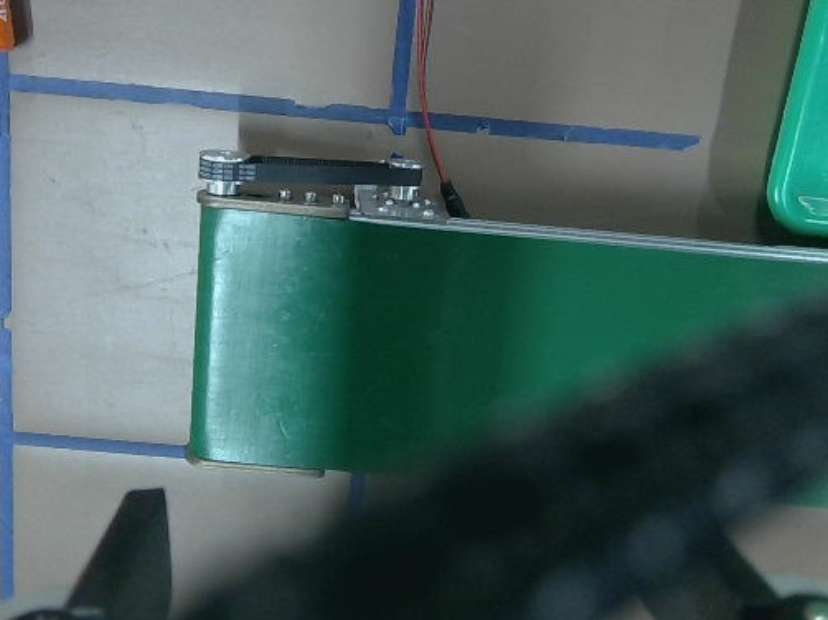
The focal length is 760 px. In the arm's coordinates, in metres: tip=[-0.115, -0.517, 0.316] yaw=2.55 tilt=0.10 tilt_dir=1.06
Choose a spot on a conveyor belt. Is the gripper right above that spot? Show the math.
Conveyor belt: pixel (330, 325)
Going straight down, the gripper lands at: (356, 234)
Gap right in the picture ≈ -0.015 m
Gap up in the picture ≈ -0.052 m
Picture right, in the arm's axes = (cos(yaw), sin(yaw)) = (cos(2.55), sin(2.55)) = (-0.830, 0.558)
Picture up, in the arm's axes = (-sin(yaw), cos(yaw)) = (-0.558, -0.830)
Move = gap right · picture right + gap up · picture up = -0.015 · (-0.830, 0.558) + (-0.052) · (-0.558, -0.830) = (0.041, 0.035) m
Goal = tip + move = (-0.115, -0.517) + (0.041, 0.035) = (-0.074, -0.482) m
Distance to move = √(0.041² + 0.035²) = 0.054 m
Lined up (within 0.02 m)? 0.054 ≥ 0.02, so no
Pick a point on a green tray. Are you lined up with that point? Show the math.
Green tray: pixel (812, 76)
Going straight down, the gripper lands at: (356, 234)
Gap right in the picture ≈ 0.263 m
Gap up in the picture ≈ 0.079 m
Picture right, in the arm's axes = (cos(yaw), sin(yaw)) = (cos(2.55), sin(2.55)) = (-0.830, 0.558)
Picture up, in the arm's axes = (-sin(yaw), cos(yaw)) = (-0.558, -0.830)
Move = gap right · picture right + gap up · picture up = 0.263 · (-0.830, 0.558) + 0.079 · (-0.558, -0.830) = (-0.262, 0.081) m
Goal = tip + move = (-0.115, -0.517) + (-0.262, 0.081) = (-0.377, -0.436) m
Distance to move = √((-0.262)² + 0.081²) = 0.274 m
Lined up (within 0.02 m)? 0.274 ≥ 0.02, so no
